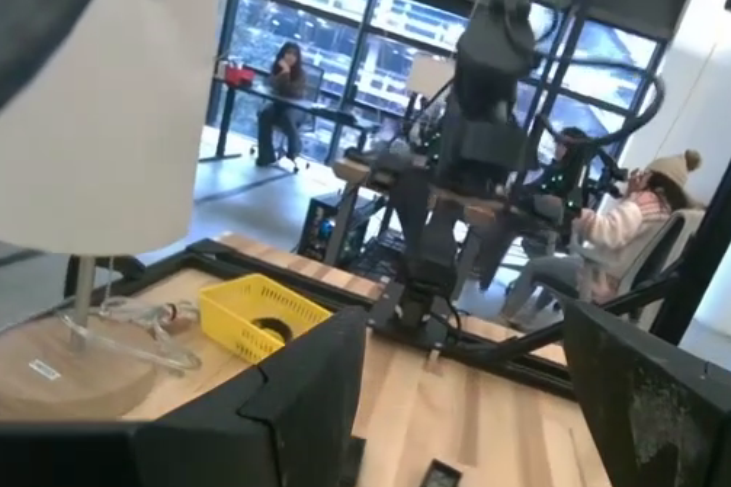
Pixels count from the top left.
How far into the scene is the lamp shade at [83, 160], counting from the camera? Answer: It's 345 millimetres away.
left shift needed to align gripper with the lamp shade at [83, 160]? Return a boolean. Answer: true
